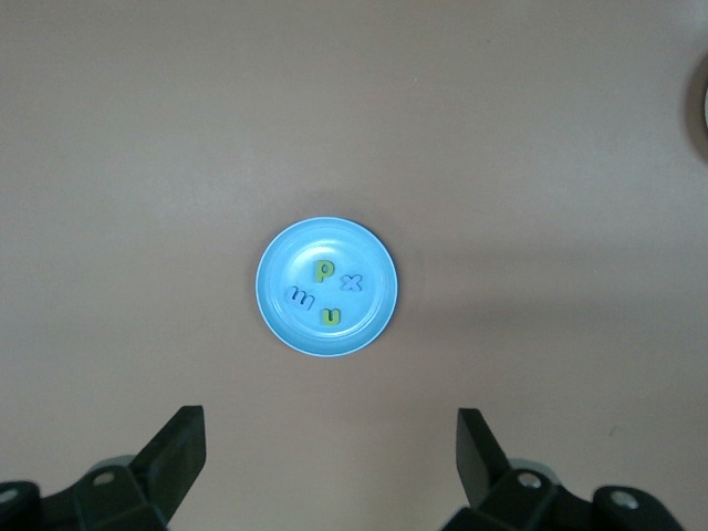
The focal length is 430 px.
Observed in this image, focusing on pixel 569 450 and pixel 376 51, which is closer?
pixel 376 51

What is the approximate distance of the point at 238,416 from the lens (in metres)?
0.66

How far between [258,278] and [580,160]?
18.99 inches

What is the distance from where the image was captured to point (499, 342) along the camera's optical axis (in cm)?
63.6

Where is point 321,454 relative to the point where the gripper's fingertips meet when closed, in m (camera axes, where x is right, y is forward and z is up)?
(-0.046, 0.499, -0.223)

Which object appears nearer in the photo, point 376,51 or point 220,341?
point 376,51

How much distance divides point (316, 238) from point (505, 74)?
345mm

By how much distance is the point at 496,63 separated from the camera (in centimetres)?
58.4

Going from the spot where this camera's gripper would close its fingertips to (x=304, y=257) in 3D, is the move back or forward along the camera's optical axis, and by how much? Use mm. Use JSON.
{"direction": "forward", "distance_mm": 453}

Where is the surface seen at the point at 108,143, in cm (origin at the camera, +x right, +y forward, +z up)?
(-35.3, 60.5, 18.1)

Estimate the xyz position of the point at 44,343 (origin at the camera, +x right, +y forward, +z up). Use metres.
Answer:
(-0.474, 0.645, -0.111)

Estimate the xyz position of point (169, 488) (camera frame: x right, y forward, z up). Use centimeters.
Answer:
(-5.6, 12.6, -6.5)

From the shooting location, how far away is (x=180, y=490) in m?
0.13

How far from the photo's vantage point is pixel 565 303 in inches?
24.72

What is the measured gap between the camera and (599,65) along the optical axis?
0.58 meters

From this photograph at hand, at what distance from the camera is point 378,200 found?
2.008 feet

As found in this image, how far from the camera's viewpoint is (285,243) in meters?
0.61

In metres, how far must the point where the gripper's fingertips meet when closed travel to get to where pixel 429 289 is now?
0.48

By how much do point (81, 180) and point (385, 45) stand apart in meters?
0.47

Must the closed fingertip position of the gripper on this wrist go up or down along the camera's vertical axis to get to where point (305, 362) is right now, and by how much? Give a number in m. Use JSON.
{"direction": "down", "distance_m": 0.076}

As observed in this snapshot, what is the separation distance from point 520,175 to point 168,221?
0.51 metres

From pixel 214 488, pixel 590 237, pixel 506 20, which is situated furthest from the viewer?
pixel 214 488

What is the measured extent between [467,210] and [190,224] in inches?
15.69

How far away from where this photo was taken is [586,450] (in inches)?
25.77

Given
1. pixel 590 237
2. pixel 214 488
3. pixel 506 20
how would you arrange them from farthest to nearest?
1. pixel 214 488
2. pixel 590 237
3. pixel 506 20

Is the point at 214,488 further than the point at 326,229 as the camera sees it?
Yes

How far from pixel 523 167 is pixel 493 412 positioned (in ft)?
1.20
